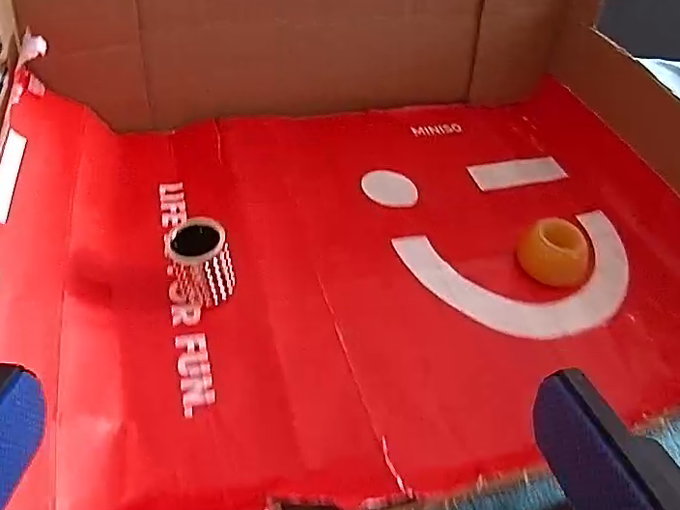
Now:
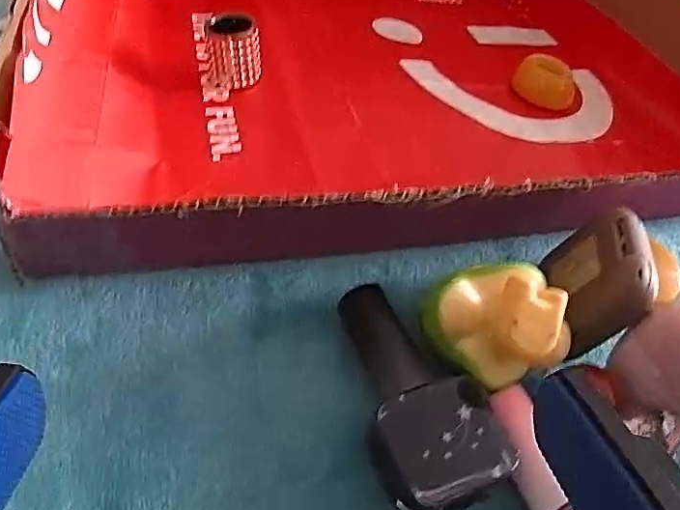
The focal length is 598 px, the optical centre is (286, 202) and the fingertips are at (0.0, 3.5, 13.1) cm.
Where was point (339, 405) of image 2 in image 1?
out of view
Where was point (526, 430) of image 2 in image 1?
out of view
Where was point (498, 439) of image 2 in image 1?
out of view
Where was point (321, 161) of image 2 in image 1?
[304, 412]
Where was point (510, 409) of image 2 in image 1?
out of view
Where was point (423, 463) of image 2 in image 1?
out of view
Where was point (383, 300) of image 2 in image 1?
out of view
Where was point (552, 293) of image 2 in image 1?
out of view
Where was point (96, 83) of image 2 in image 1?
[50, 325]
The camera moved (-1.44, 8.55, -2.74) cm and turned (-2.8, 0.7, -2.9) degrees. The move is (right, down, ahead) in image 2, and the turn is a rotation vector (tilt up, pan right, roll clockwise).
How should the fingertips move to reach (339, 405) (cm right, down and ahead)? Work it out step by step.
Match in image 1: out of view, so can't triangulate
Depth ≈ 17.1 cm
Right of the camera ≈ 1.6 cm
Down from the camera ≈ 6.1 cm
Offset = (right, down, depth) − fingertips = (1.6, 6.1, 17.1) − (0.0, 3.5, 13.1) = (1.6, 2.6, 4.0) cm
Is that point where the fingertips would close? no
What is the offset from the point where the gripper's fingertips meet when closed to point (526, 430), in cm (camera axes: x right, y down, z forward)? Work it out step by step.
Match in image 1: out of view, so can't triangulate
Depth ≈ 15.3 cm
Right of the camera ≈ 6.9 cm
Down from the camera ≈ 6.6 cm
Offset = (right, down, depth) − fingertips = (6.9, 6.6, 15.3) − (0.0, 3.5, 13.1) = (6.9, 3.1, 2.2) cm
Is that point where the fingertips would close? no
